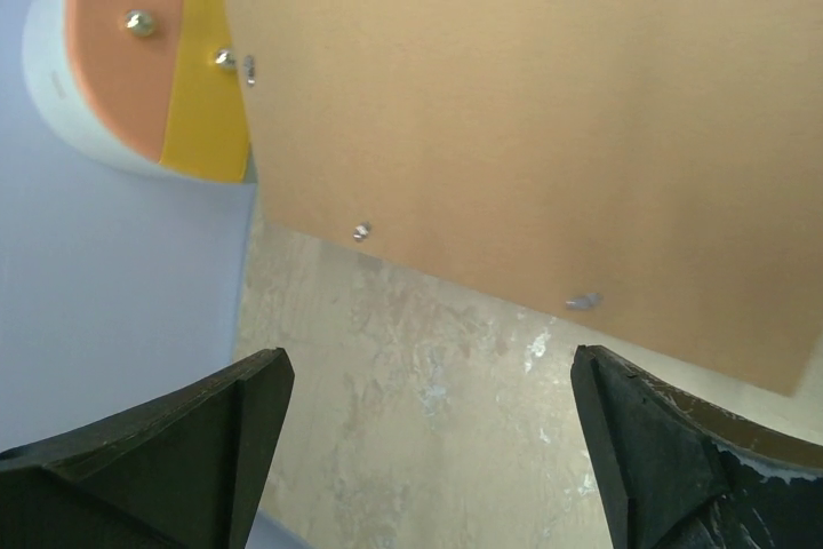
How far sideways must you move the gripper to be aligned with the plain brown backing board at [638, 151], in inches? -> 3.7 in to the right
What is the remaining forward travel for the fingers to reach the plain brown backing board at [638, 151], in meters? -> 0.124 m
